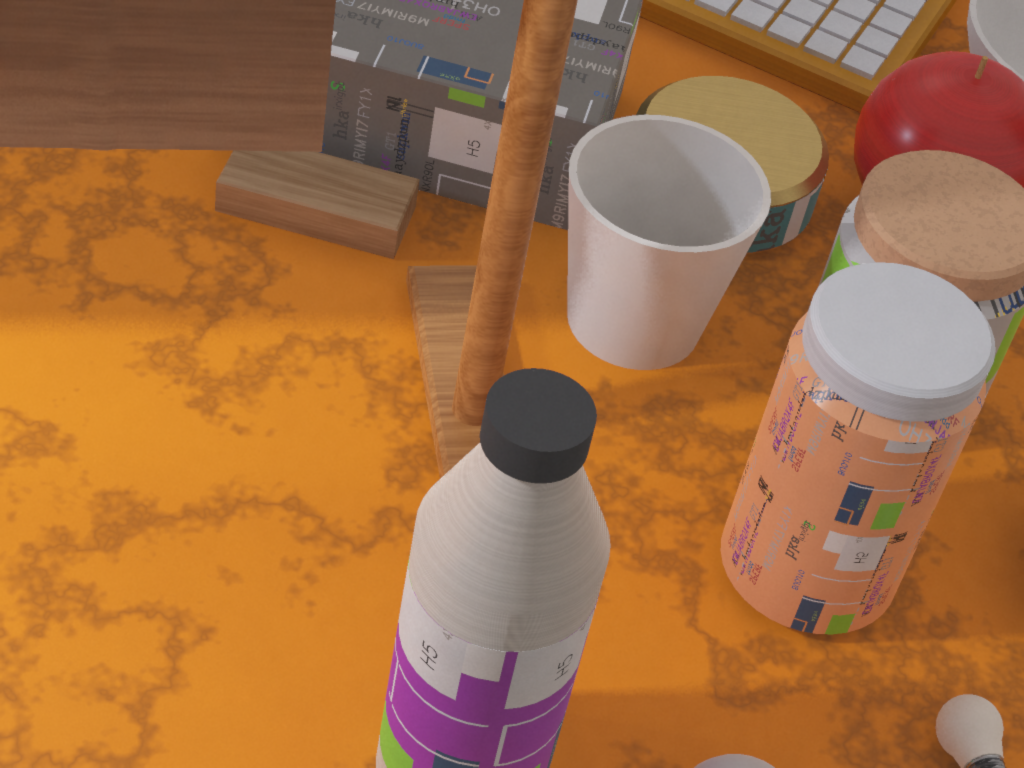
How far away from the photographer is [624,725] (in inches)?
26.81

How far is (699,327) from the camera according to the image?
788mm

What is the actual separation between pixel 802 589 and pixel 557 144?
223mm

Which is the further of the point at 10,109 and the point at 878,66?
the point at 878,66

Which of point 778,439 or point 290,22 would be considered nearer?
point 290,22

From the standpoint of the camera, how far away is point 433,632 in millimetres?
572

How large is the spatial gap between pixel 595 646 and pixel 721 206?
0.638 ft

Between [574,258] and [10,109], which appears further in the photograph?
[574,258]

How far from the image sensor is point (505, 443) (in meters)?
0.53

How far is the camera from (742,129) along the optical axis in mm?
855

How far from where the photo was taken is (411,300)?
798mm

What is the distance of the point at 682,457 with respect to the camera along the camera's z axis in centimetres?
76.9

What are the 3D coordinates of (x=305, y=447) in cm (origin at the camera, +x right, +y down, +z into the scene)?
(-7.7, 2.4, 74.5)

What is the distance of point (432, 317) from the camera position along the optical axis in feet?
2.57

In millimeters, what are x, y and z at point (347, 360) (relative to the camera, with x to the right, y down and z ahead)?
(-64, -9, 779)

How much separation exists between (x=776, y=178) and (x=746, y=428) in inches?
4.62

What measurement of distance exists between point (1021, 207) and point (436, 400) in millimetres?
231
